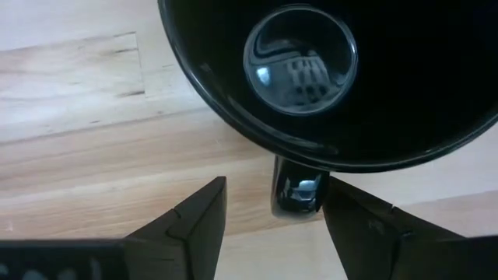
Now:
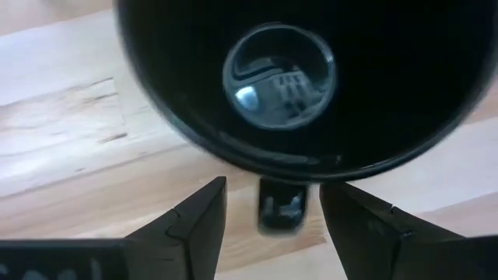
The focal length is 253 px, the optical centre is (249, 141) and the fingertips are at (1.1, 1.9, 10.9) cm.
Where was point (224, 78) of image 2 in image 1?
[245, 54]
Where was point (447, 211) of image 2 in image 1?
[448, 202]
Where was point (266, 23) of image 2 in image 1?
[295, 4]
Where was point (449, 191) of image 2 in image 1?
[452, 184]
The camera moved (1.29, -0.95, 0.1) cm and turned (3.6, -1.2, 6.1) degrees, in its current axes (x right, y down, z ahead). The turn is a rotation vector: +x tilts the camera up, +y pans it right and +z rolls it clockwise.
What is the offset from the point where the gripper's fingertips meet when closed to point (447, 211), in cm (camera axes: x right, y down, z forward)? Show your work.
Match in image 1: (448, 202)
Lens distortion: small
Without the rotation = (448, 202) rotated by (-3.6, 1.2, -6.1) degrees = (466, 198)
Shift in x = 466 - 447 = 19 px
Pixels from centre = 466 - 249 = 217 px
Depth = (focal length * move right - pixels from centre * move ahead) / shift = (253 * 1.29 - 217 * 0.1) / 19 = (326.37 - 21.7) / 19 = 304.67 / 19 = 16.0 cm
Right of the camera: about 12.7 cm
Down from the camera: about 4.4 cm
Offset = (right, down, depth) - fingertips = (12.7, 4.4, 16.0) - (1.1, 1.9, 10.9) = (11.6, 2.5, 5.1) cm
Between the fingers? no
